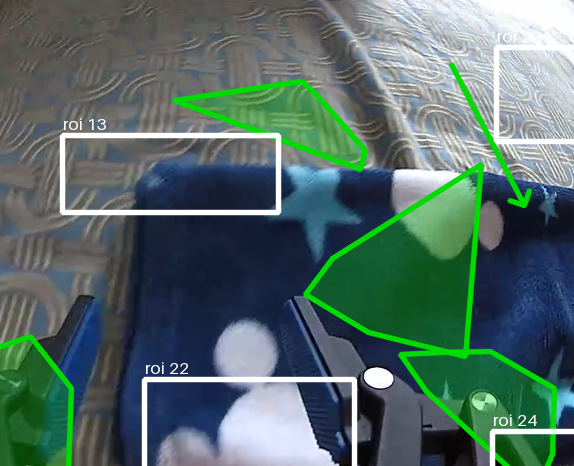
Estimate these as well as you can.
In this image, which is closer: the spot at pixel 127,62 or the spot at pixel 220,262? the spot at pixel 220,262
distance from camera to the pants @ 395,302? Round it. approximately 8 inches
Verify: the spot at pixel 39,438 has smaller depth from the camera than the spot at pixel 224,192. yes
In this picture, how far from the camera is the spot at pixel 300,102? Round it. approximately 11 inches
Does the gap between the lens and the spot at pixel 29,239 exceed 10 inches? no
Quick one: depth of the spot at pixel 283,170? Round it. approximately 8 inches
